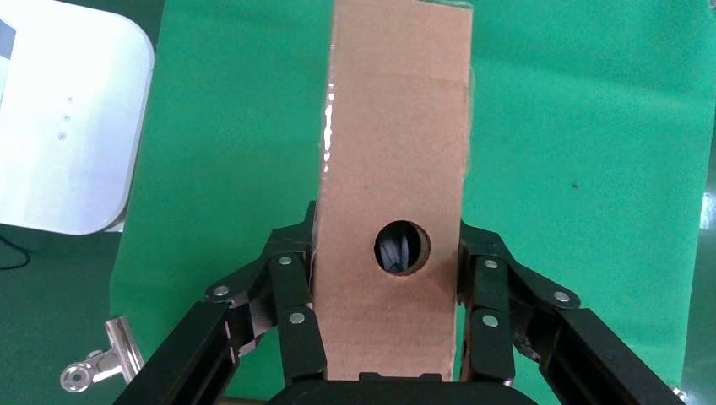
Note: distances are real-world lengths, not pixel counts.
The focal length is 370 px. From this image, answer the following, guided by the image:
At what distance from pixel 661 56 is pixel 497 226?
256 mm

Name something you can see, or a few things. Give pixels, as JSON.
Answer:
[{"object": "box", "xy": [397, 143]}]

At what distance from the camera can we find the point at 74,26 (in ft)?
1.279

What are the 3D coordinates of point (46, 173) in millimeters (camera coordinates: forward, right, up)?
(383, -330, 35)

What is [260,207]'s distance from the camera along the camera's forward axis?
36.7 centimetres

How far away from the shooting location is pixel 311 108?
14.63 inches

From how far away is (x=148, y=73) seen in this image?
38.7 centimetres

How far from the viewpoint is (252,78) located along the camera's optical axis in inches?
14.66

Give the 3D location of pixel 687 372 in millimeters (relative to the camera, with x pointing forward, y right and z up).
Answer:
(386, 346, -176)

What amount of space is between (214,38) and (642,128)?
0.457 metres

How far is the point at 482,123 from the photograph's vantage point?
1.242 ft

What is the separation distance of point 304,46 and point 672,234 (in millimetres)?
430

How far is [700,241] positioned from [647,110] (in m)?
0.153

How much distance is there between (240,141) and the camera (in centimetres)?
37.0

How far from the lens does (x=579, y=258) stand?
0.375 metres
